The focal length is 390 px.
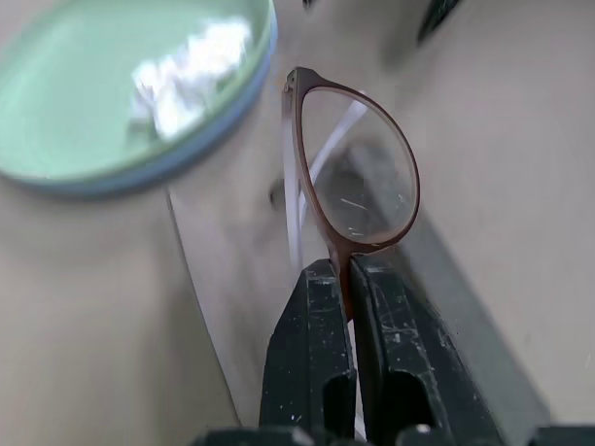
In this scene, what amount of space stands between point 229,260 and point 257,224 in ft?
0.072

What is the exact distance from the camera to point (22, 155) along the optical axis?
0.774 feet

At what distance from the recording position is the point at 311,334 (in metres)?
0.069

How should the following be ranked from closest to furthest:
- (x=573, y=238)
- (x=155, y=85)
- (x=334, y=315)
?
(x=334, y=315)
(x=573, y=238)
(x=155, y=85)

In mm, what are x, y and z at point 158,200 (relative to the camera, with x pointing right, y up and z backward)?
(-73, 12, -203)

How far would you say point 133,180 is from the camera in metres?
0.205

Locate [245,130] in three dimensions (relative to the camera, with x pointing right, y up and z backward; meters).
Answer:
(-0.029, 0.051, -0.213)

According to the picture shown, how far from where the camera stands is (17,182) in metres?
0.221

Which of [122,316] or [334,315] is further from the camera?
[122,316]

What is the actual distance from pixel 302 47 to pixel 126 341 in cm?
18.9

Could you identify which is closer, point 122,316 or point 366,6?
point 122,316

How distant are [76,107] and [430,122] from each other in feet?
0.721

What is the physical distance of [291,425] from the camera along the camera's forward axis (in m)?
0.057

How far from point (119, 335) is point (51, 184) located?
91mm

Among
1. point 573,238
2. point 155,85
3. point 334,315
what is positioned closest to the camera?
point 334,315

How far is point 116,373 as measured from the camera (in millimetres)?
169

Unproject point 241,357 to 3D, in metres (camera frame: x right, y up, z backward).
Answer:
(-0.024, -0.057, -0.163)

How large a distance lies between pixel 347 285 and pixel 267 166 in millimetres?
120

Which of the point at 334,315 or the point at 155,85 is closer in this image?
the point at 334,315

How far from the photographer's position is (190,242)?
0.189 metres

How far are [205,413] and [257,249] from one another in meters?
0.074

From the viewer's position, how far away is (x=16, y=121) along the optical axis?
0.826 ft

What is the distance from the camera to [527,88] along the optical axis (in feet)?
0.647
